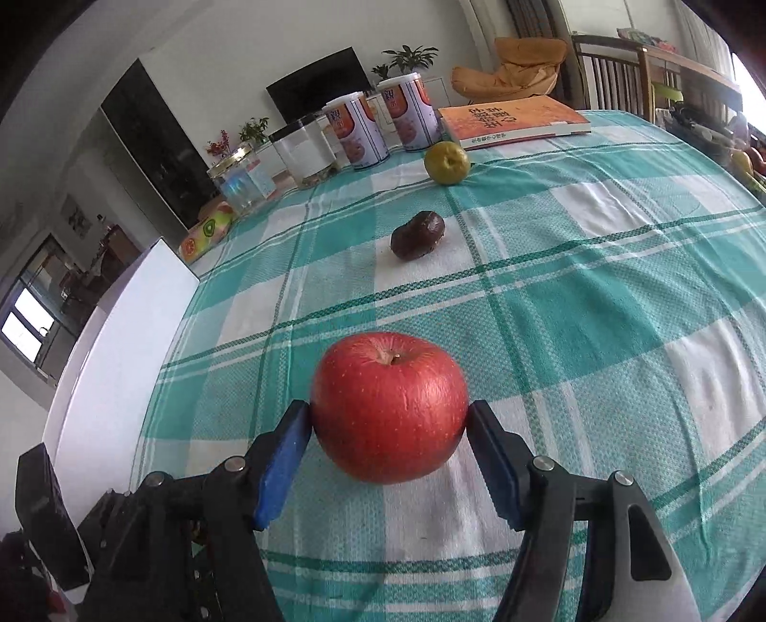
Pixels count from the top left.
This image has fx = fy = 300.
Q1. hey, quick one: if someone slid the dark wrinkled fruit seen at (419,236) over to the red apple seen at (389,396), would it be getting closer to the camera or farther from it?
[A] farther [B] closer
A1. B

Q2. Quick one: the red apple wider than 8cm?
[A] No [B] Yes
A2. A

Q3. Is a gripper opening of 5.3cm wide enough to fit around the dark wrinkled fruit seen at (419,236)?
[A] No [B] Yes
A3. B

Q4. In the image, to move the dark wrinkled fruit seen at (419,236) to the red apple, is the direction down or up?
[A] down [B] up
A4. A

